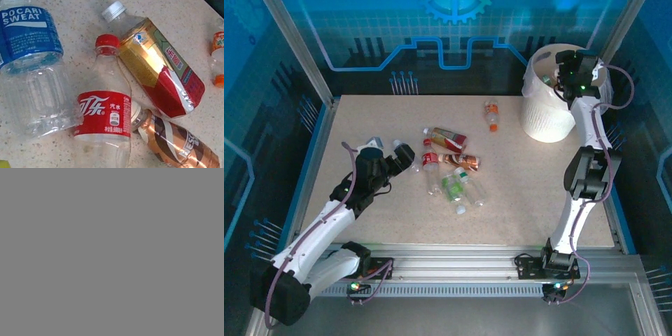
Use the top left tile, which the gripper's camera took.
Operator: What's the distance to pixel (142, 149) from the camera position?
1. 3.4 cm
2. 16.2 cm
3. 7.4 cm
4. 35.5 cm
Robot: 4. 35.5 cm
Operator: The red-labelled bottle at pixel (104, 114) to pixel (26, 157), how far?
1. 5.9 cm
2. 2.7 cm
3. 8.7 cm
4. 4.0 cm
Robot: 3. 8.7 cm
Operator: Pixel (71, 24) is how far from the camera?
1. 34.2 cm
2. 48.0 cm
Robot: 1. 34.2 cm
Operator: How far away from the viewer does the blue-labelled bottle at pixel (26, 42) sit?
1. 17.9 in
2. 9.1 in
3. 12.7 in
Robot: 2. 9.1 in
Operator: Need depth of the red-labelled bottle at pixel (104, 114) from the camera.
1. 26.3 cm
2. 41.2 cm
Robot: 1. 26.3 cm
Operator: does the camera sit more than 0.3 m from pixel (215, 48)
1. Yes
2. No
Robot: 1. Yes
